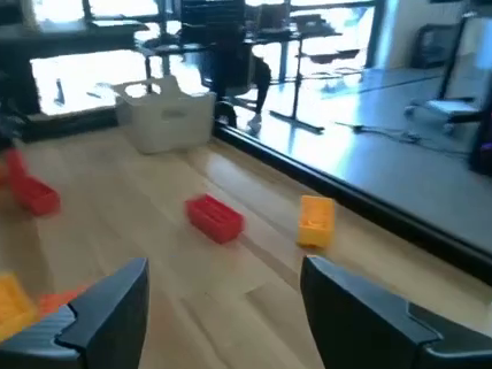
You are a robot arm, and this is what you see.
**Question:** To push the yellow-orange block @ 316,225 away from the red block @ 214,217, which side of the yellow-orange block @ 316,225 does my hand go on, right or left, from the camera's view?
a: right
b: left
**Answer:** b: left

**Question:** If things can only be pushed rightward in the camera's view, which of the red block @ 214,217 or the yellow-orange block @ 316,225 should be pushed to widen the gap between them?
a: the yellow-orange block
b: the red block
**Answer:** a: the yellow-orange block

